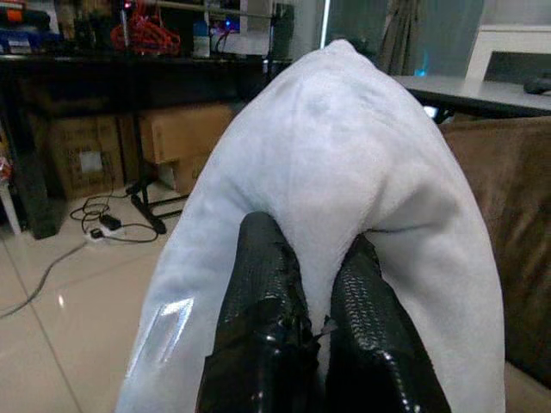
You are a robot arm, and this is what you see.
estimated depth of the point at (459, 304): 3.9 inches.
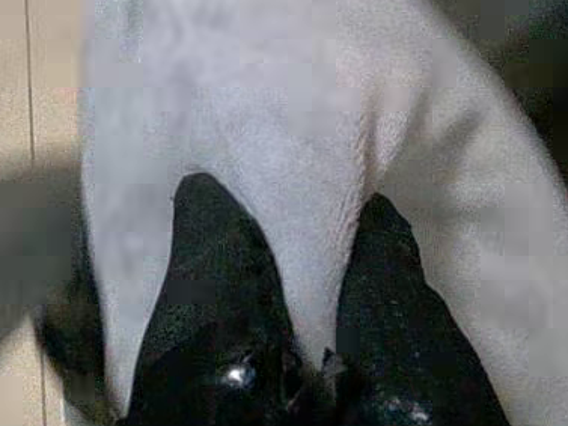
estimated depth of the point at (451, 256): 4.6 inches.
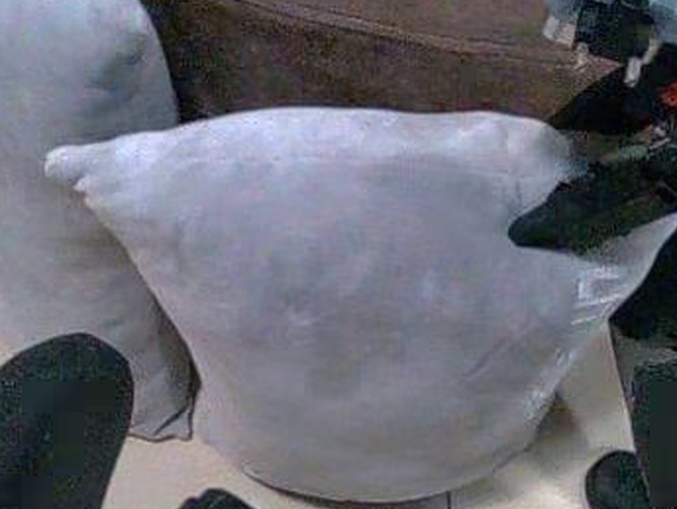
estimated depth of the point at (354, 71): 18.2 inches.
